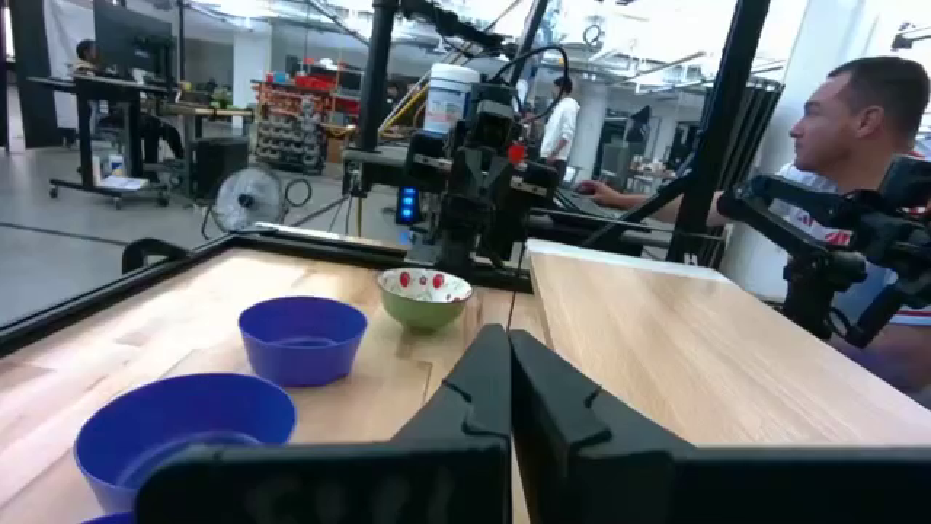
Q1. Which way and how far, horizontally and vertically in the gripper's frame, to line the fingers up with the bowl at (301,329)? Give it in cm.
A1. Move 16.0 centimeters to the left and 14.0 centimeters down.

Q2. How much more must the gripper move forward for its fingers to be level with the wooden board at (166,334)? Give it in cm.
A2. It's 26.8 centimeters.

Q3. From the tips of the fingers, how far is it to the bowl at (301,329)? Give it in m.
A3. Something like 0.349 meters.

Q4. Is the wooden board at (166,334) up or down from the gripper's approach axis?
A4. The gripper should go down.

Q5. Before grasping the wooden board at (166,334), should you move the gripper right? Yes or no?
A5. No.

